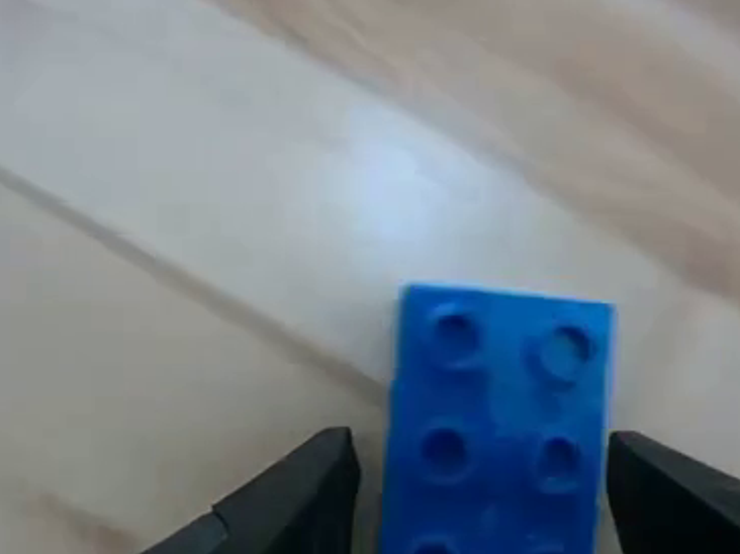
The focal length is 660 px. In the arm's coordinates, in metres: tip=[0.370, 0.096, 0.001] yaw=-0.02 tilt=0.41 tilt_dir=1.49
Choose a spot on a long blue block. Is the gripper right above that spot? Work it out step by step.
Long blue block: at (490, 480)
Going straight down, the gripper lands at: (489, 455)
Offset right in the picture ≈ -0.002 m
Offset up in the picture ≈ -0.002 m
Picture right, in the arm's axes = (cos(yaw), sin(yaw)) = (cos(-0.02), sin(-0.02)) = (1.000, -0.020)
Picture up, in the arm's axes = (-sin(yaw), cos(yaw)) = (0.020, 1.000)
Move = offset right × picture right + offset up × picture up = -0.002 × (1.000, -0.020) + (-0.002) × (0.020, 1.000) = (-0.002, -0.002) m
Target = tip + move = (0.370, 0.096) + (-0.002, -0.002) = (0.368, 0.094) m
Length of the move = √((-0.002)² + (-0.002)²) = 0.003 m
Lined up (within 0.02 m)? 0.003 < 0.02, so yes
